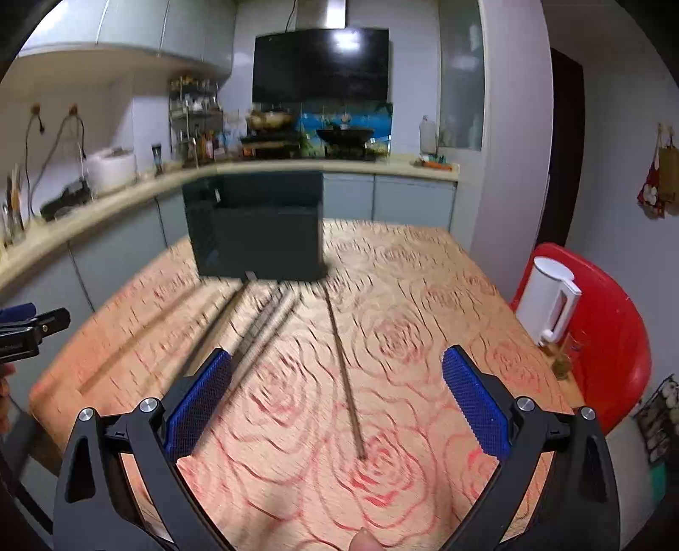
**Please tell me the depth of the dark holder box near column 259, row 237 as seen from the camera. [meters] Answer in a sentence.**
The range from the camera to the dark holder box near column 259, row 237 is 0.354m.

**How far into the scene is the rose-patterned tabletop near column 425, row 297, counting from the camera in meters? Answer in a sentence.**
The camera's distance to the rose-patterned tabletop near column 425, row 297 comes out to 0.366m.

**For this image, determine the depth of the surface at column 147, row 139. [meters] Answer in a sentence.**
The surface at column 147, row 139 sits 0.976m from the camera.

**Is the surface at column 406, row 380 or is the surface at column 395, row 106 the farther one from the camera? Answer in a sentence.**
Of the surface at column 406, row 380 and the surface at column 395, row 106, the more remote from the camera is the surface at column 395, row 106.

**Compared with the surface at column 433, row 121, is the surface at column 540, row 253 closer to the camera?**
Yes

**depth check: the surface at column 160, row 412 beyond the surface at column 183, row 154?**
No

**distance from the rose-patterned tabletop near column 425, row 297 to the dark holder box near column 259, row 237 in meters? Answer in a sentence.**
Measured in 3D, the distance from the rose-patterned tabletop near column 425, row 297 to the dark holder box near column 259, row 237 is 0.252m.

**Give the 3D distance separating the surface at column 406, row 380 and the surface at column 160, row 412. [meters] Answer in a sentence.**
The Euclidean distance from the surface at column 406, row 380 to the surface at column 160, row 412 measures 0.223m.

